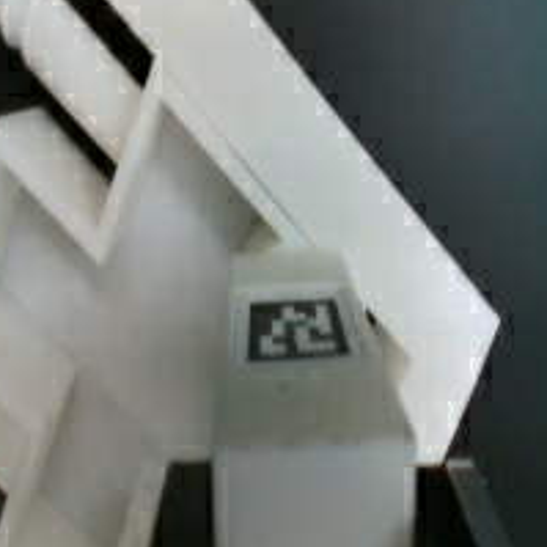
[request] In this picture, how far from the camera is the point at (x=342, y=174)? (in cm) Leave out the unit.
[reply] 12.0
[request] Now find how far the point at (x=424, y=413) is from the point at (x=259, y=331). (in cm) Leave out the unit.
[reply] 7.2
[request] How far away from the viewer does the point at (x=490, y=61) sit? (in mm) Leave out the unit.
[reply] 149
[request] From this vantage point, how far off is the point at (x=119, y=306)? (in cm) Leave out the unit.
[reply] 15.0
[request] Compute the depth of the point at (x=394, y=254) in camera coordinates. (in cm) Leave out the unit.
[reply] 12.4
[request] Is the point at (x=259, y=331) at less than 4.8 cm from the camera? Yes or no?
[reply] no
